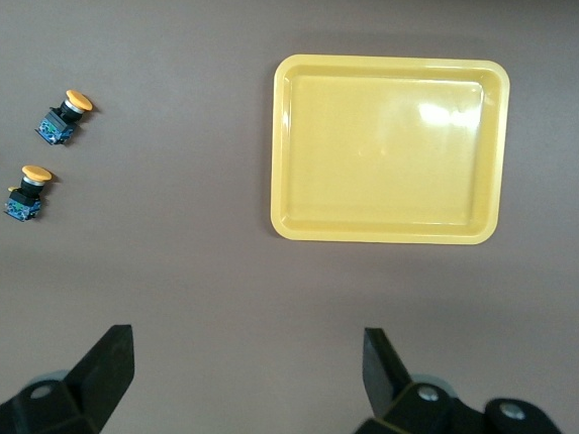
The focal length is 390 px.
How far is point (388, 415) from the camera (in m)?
0.097
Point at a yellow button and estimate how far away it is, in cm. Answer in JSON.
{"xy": [77, 98], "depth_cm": 55.6}
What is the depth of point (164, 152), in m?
0.589
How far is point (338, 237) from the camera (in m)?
0.576
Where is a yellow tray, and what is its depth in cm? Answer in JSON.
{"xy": [389, 143], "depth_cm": 58.5}
